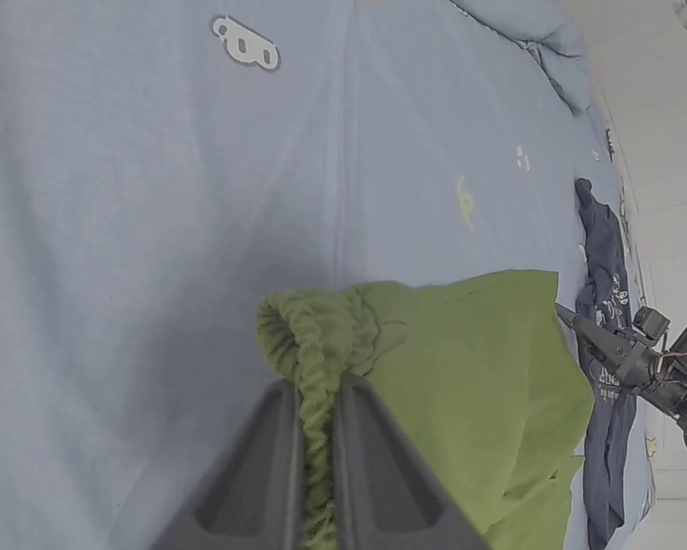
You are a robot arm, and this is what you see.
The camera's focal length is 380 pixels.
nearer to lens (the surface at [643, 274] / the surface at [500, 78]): The surface at [500, 78].
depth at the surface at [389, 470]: 7 cm.
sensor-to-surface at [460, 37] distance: 43 cm.
